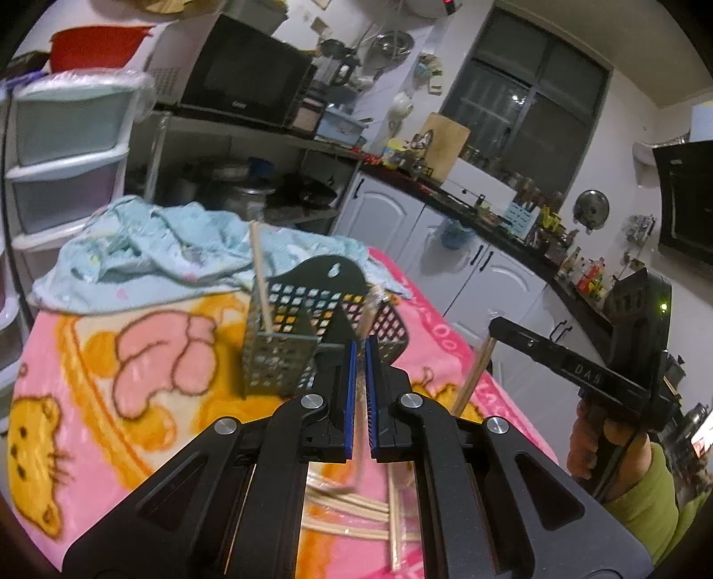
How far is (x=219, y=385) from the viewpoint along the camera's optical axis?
0.897 ft

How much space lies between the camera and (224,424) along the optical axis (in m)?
0.065

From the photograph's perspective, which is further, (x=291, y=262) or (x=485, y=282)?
(x=485, y=282)

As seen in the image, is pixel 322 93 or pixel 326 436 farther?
pixel 322 93

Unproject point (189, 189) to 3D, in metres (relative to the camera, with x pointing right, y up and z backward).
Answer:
(-0.591, 0.331, -0.803)

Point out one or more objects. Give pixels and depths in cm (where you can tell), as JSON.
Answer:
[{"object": "crumpled light blue cloth", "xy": [147, 250], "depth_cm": 33.1}, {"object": "bare chopstick", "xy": [261, 276], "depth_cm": 27.1}, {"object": "dark green perforated utensil holder", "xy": [285, 339], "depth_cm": 24.6}, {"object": "pink cartoon blanket", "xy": [89, 401]}]

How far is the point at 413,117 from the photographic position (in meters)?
1.748

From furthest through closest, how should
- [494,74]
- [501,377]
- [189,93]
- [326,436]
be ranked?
[494,74] > [501,377] > [189,93] > [326,436]

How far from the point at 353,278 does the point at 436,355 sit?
0.282m

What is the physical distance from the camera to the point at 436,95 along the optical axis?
1629 mm

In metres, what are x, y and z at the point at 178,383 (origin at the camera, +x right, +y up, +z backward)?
(-0.200, -0.112, -0.246)

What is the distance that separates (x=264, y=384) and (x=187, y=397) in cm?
9.2

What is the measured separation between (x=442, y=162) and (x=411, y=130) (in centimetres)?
34.6

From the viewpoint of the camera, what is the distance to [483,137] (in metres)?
1.743

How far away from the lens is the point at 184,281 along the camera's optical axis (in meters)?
0.363

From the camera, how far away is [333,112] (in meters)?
1.038

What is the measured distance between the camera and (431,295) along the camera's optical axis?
156.1cm

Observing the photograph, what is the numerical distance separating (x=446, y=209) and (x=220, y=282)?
1.252 meters
